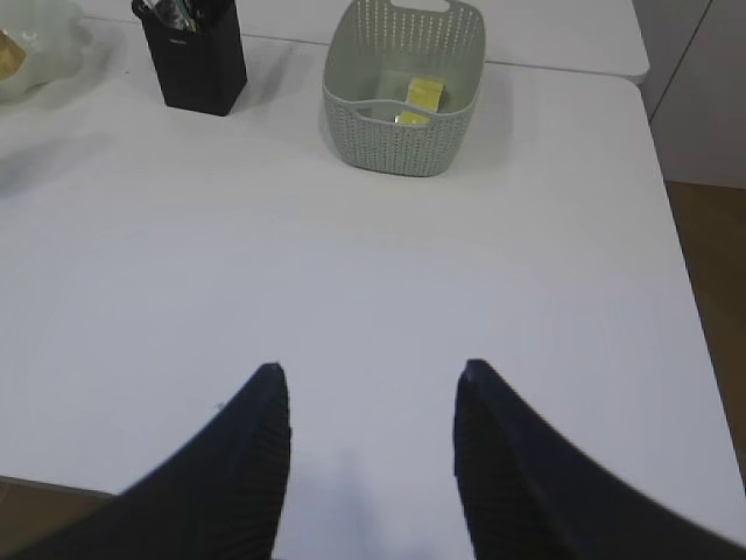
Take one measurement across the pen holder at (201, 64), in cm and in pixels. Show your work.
True size ≈ 9.4 cm
Opposite edges: (157, 73), (243, 55)
Size in pixels = √((243 − 157)² + (73 − 55)²) = 88 px
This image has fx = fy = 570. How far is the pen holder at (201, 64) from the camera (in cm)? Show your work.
Depth = focal length × true size ÷ size in pixels = 570 × 9.4 ÷ 88 = 60.9 cm
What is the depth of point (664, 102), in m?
1.41
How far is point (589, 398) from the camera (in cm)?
45.5
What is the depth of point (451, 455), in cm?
42.3
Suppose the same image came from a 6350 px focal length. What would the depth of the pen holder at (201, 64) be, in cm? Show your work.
Depth = focal length × true size ÷ size in pixels = 6350 × 9.4 ÷ 88 = 678.3 cm
